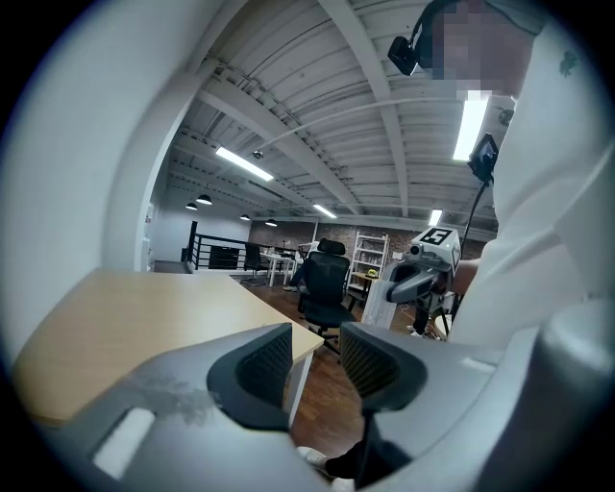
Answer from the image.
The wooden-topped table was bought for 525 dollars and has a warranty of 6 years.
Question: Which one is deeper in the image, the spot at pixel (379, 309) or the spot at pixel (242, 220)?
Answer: spot at pixel (242, 220)

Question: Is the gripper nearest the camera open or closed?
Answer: It's open.

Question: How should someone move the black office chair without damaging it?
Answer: Hold it firmly by the backrest and roll it slowly across the floor, steering clear of other furniture.

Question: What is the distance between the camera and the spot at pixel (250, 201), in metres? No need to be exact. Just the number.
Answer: 4.6

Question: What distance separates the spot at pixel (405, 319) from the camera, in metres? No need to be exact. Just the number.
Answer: 2.6

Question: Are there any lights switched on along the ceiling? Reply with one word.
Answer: Yes

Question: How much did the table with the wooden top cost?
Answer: The table cost 525 dollars.

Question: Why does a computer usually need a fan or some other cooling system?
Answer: Its components give off heat as they work, and cooling keeps them from slowing down or being damaged.

